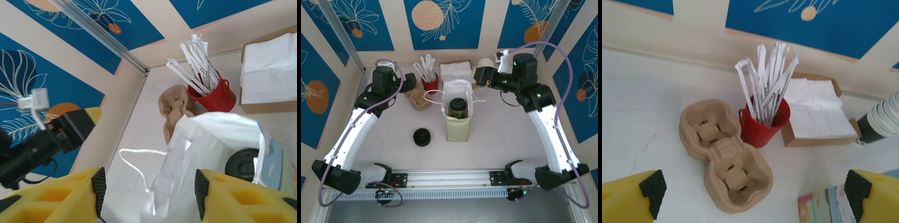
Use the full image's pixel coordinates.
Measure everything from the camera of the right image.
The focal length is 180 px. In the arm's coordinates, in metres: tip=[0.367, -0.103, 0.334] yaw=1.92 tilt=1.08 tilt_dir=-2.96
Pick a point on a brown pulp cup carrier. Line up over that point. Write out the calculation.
Brown pulp cup carrier: at (725, 163)
Where the gripper would land: (706, 222)
Gap right in the picture ≈ 0.017 m
Gap up in the picture ≈ 0.090 m
Picture right, in the arm's axes = (cos(yaw), sin(yaw)) = (cos(1.92), sin(1.92)) = (-0.342, 0.940)
Picture up, in the arm's axes = (-sin(yaw), cos(yaw)) = (-0.940, -0.342)
Move = gap right * picture right + gap up * picture up = 0.017 * (-0.342, 0.940) + 0.090 * (-0.940, -0.342) = (-0.090, -0.015) m
New position = tip + move = (0.367, -0.103) + (-0.090, -0.015) = (0.277, -0.118) m
Distance to move = sqrt((-0.090)^2 + (-0.015)^2) = 0.091 m
Lined up before moving (within 0.02 m)? 0.091 >= 0.02, so no
